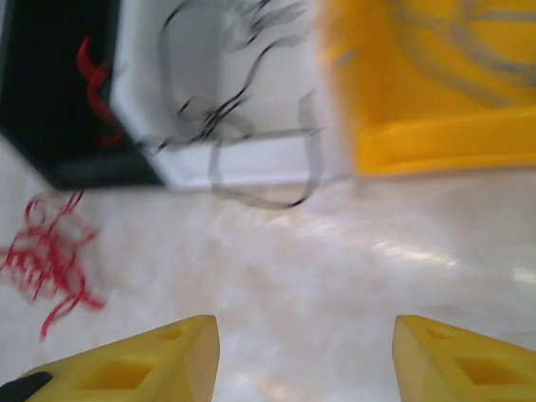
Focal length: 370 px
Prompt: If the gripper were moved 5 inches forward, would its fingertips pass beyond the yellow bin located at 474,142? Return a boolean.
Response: true

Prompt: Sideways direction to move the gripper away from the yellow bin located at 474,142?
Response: left

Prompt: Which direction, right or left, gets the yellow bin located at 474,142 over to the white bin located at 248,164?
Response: left

